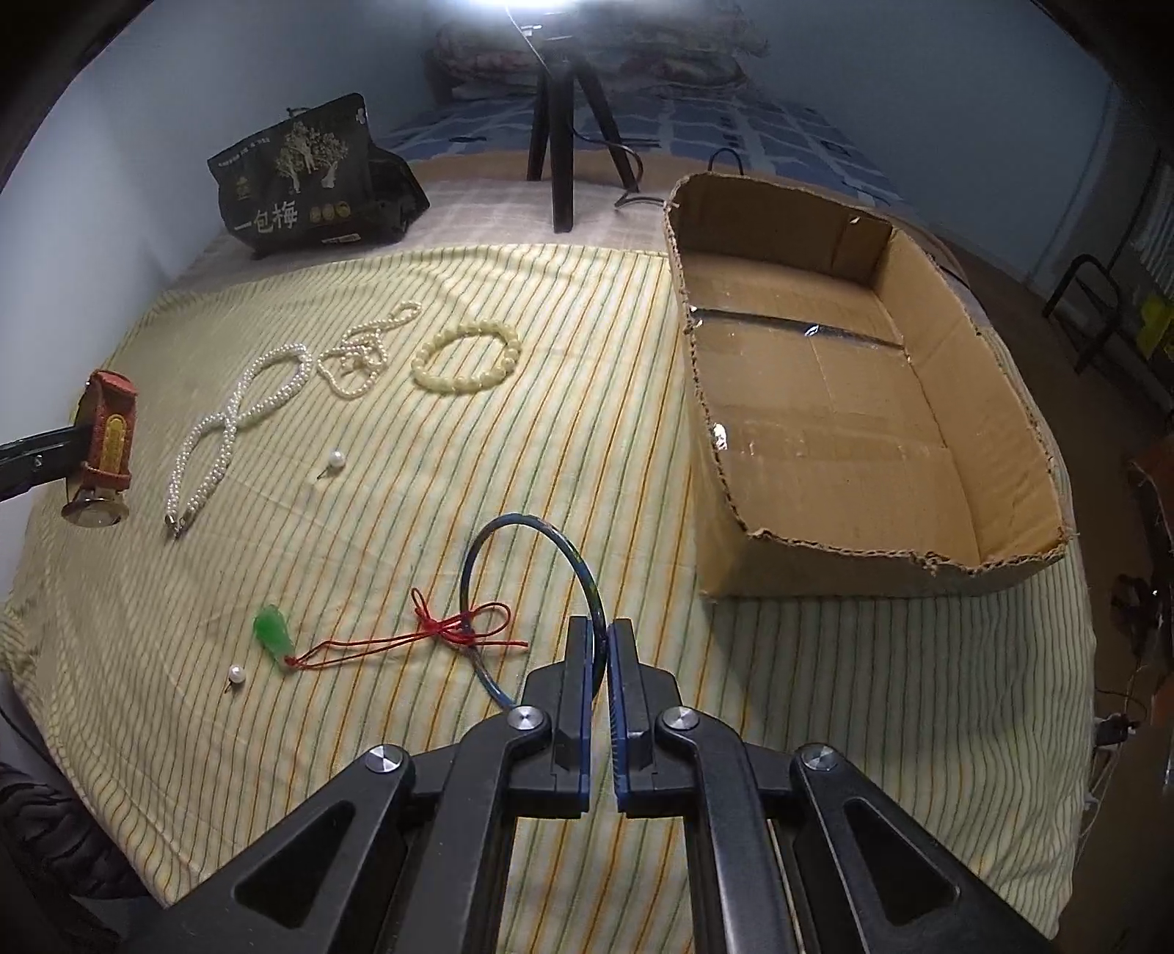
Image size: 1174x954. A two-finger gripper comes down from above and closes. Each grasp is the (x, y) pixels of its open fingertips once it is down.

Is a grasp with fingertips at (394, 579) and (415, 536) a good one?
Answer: No

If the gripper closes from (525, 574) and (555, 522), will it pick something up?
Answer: Yes

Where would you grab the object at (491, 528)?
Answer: [[504, 558], [525, 511]]

